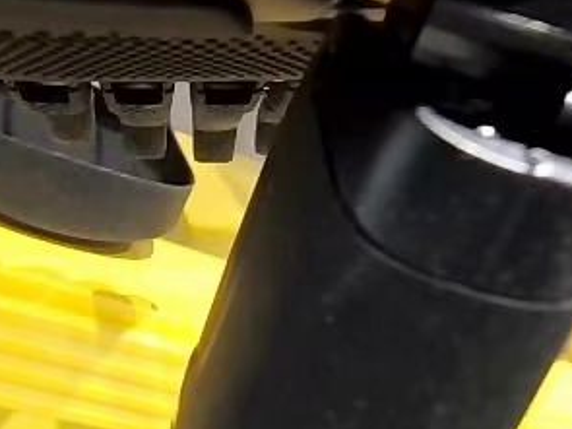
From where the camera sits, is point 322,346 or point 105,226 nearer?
point 322,346

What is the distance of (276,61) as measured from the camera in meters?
0.082

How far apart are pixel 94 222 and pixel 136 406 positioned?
93 millimetres

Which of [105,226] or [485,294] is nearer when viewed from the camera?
[485,294]

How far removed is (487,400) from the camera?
6.5cm

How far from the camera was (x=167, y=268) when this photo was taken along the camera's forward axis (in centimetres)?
33.1

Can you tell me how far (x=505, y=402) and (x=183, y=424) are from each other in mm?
42

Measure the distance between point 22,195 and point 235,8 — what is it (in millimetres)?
247

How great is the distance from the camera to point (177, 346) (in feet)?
0.819

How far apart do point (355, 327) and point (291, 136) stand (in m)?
0.022

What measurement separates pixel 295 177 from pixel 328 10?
0.059 feet

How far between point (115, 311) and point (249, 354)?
18.9 cm

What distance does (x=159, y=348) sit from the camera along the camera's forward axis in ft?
0.804

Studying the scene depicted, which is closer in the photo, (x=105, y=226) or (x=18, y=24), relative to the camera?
(x=18, y=24)

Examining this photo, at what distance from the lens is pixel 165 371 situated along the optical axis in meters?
0.250

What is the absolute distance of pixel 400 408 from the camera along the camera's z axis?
0.214 feet

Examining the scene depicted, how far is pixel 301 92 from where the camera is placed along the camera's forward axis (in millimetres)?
67

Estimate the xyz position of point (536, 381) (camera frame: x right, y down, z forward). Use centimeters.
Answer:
(2.5, 1.7, 6.6)

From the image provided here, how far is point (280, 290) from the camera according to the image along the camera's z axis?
0.066 m

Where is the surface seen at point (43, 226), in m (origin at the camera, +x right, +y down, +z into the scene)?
(-0.123, 0.006, 0.282)

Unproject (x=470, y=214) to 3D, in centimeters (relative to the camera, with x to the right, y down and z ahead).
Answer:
(1.7, 0.0, 5.8)
